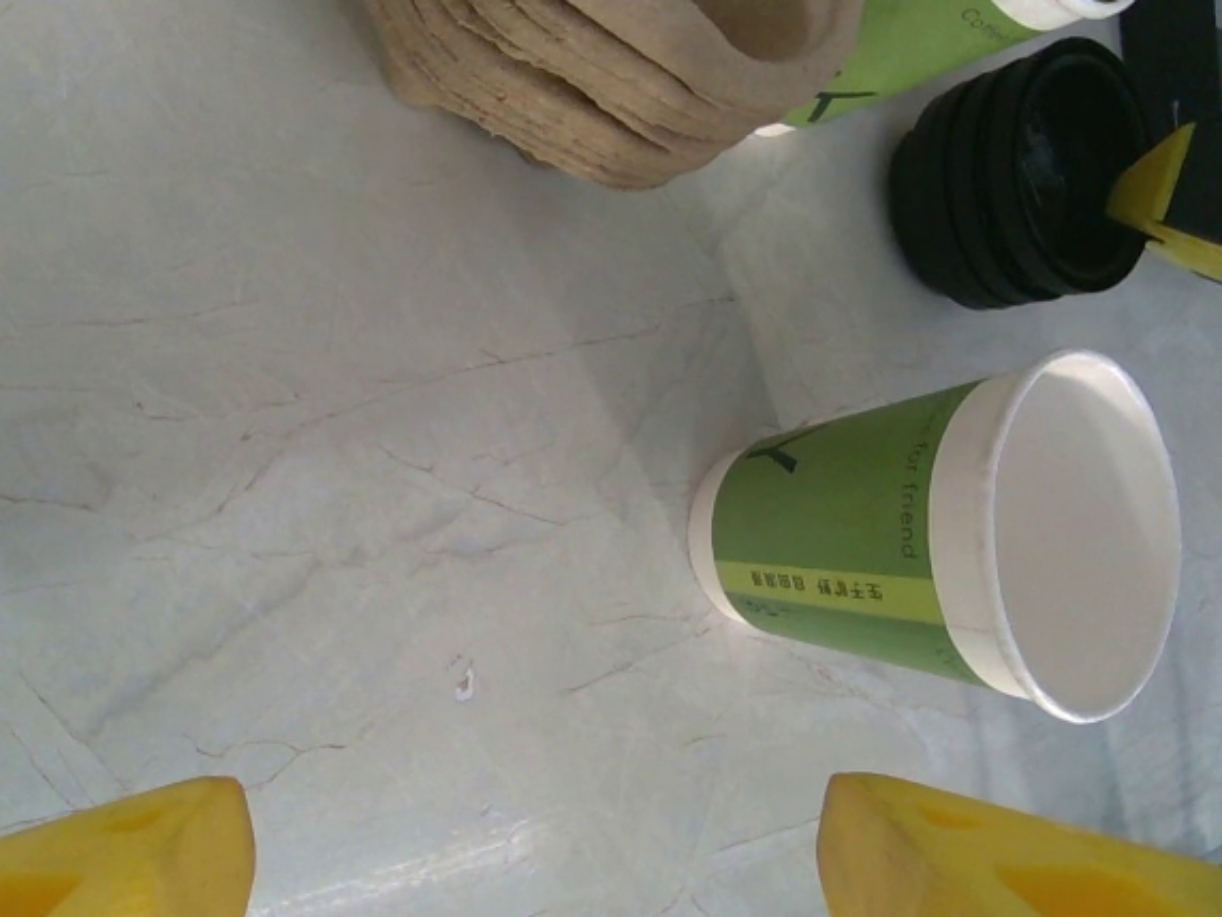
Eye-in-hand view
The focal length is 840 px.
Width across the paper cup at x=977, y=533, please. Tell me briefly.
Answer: The real width of the paper cup at x=977, y=533 is roughly 71 millimeters.
